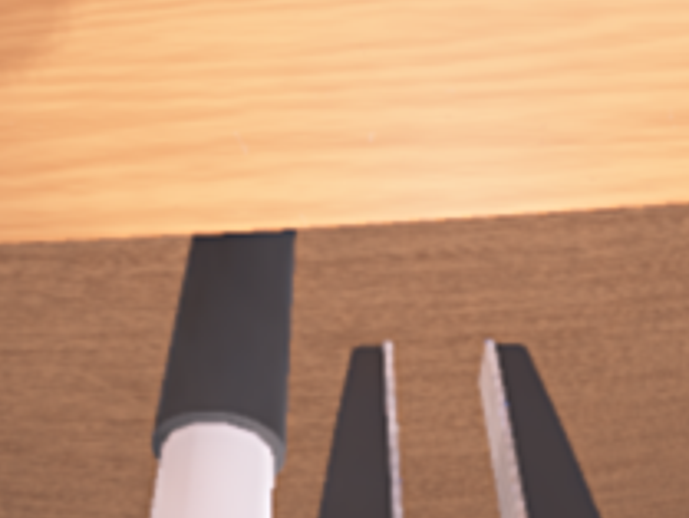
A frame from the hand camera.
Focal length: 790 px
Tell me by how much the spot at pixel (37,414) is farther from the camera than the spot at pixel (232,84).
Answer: ~1.41 m
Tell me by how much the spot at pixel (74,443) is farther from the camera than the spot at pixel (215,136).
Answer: ~1.46 m
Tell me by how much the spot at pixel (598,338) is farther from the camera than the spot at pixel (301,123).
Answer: ~1.24 m
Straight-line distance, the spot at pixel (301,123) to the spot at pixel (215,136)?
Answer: ~0.04 m
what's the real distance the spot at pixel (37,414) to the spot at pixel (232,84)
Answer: ~1.63 m
